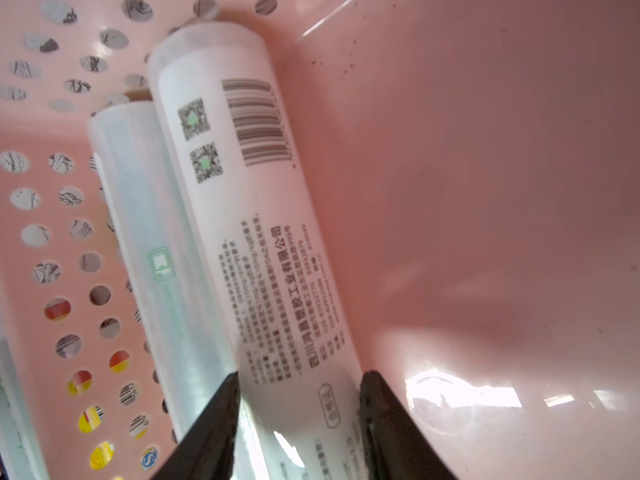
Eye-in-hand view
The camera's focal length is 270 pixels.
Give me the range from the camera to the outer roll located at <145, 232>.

The camera is 10.7 centimetres from the outer roll located at <145, 232>.

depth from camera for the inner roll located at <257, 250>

8.4 centimetres.

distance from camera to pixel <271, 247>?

That's 8.5 centimetres.

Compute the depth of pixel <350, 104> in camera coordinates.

It's roughly 11.0 centimetres from the lens.

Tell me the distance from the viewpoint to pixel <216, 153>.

Close to 8.3 centimetres.

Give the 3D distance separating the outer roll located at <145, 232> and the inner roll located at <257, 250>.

The distance is about 5.7 centimetres.

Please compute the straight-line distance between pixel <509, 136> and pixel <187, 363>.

14.3 centimetres or so.

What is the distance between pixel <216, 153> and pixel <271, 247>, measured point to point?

It comes to 3.3 centimetres.

